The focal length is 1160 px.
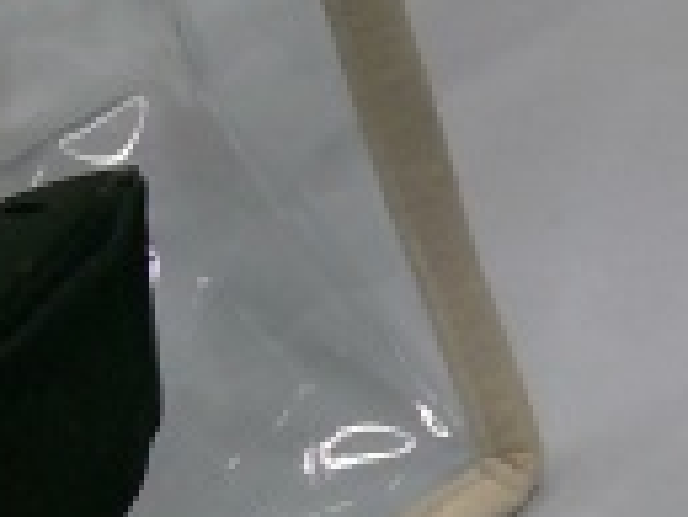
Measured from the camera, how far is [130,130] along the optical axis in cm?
33.7

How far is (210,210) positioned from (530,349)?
102 millimetres

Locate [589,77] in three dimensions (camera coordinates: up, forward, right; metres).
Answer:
(0.049, 0.305, 0.066)

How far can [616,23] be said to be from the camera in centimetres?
32.9

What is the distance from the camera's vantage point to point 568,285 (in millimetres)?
234

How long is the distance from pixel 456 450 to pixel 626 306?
0.048m

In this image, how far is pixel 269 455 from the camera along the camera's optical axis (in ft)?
0.702

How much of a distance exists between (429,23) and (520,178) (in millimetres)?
103

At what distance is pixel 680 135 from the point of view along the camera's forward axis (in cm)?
27.1

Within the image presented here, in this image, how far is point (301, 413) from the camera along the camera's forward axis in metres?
0.222

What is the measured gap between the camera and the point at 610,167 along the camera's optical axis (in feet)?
0.874

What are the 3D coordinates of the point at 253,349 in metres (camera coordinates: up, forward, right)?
(-0.018, 0.241, -0.017)

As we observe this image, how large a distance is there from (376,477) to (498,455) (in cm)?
2.4

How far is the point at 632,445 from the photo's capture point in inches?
7.64

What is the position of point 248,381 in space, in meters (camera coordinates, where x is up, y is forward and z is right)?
(-0.024, 0.233, -0.018)

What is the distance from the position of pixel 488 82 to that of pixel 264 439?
13.8cm

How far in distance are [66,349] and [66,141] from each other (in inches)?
10.29

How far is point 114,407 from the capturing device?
0.097 metres
